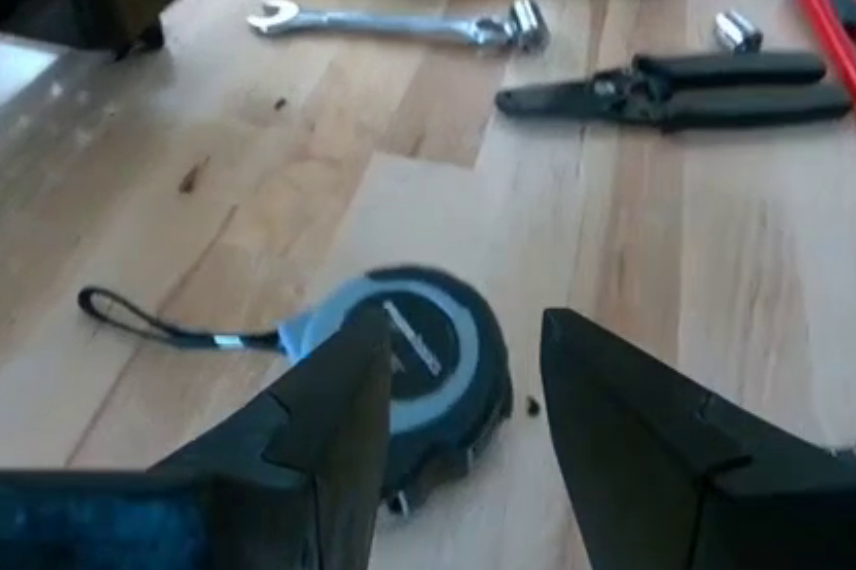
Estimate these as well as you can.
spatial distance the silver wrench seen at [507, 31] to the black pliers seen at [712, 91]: 0.106 metres
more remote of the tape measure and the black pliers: the black pliers
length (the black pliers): 0.162 metres
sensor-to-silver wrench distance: 0.349 metres
